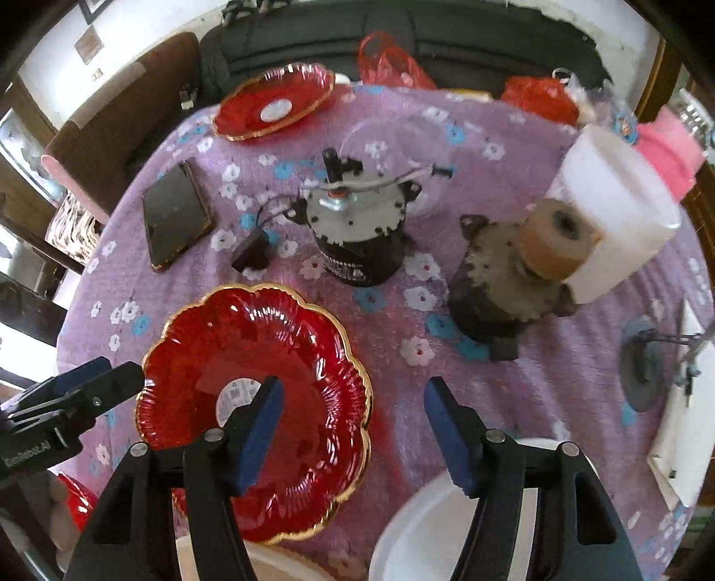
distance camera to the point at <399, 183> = 0.14 metres
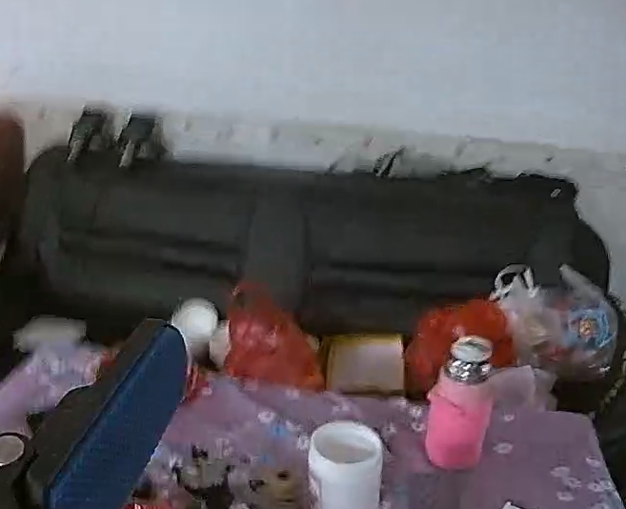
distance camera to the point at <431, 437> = 0.77 metres
